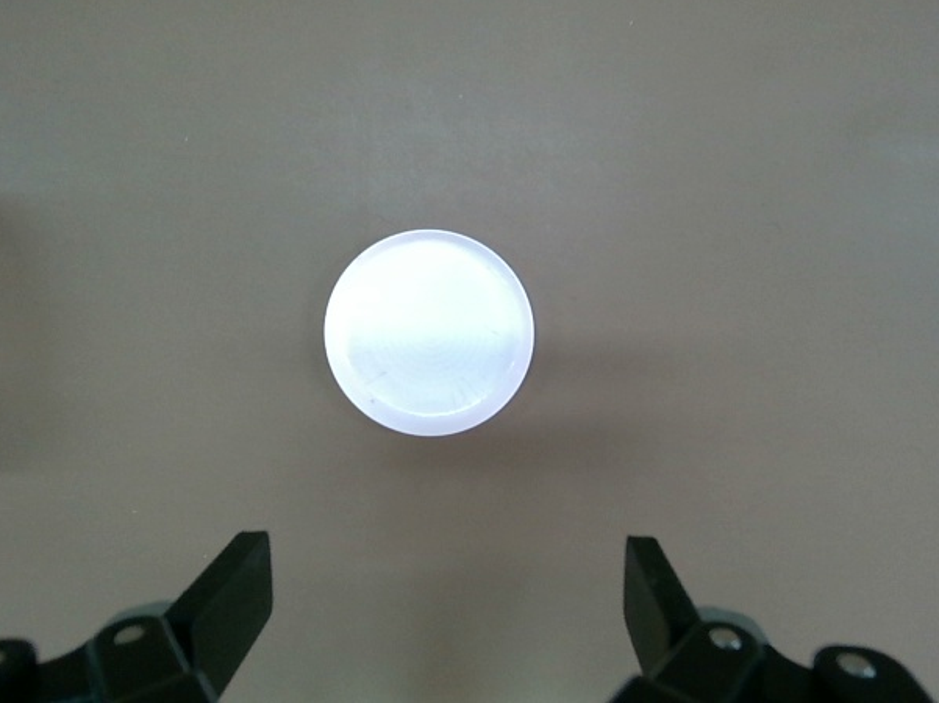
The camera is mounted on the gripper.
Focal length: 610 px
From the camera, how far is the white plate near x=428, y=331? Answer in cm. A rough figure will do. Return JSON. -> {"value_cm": 55}
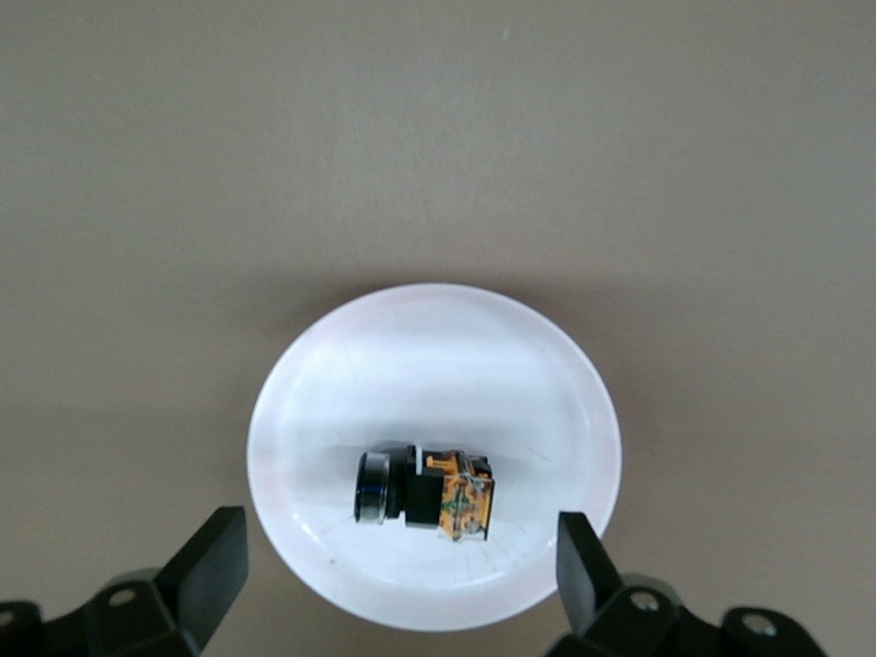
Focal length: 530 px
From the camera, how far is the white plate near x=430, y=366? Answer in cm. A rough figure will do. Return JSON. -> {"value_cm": 27}
